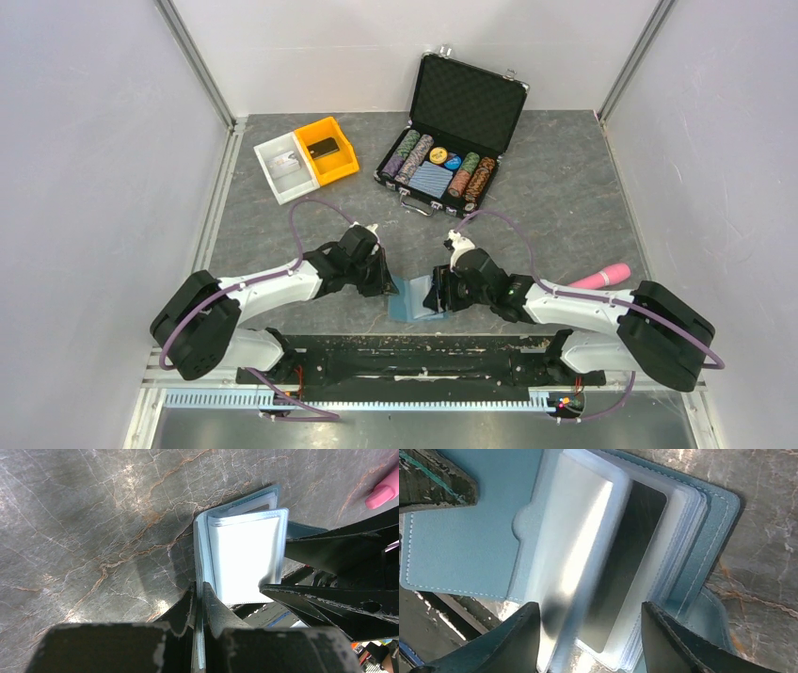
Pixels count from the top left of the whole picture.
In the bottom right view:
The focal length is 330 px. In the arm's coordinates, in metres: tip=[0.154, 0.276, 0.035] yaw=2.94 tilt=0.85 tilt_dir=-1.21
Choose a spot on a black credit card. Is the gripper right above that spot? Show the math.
Black credit card: pixel (626, 560)
Going straight down, the gripper lands at: (590, 608)
Error right in the image: about 0.014 m
Error up in the image: about 0.022 m
Image right, in the arm's axes = (cos(yaw), sin(yaw)) = (cos(2.94), sin(2.94)) = (-0.980, 0.200)
Image up, in the arm's axes = (-sin(yaw), cos(yaw)) = (-0.200, -0.980)
Move = error right * image right + error up * image up = 0.014 * (-0.980, 0.200) + 0.022 * (-0.200, -0.980) = (-0.018, -0.019) m
New position = tip + move = (0.154, 0.276) + (-0.018, -0.019) = (0.136, 0.257) m
Distance to move = sqrt((-0.018)^2 + (-0.019)^2) = 0.026 m
Lined up (within 0.02 m)? 0.026 >= 0.02, so no
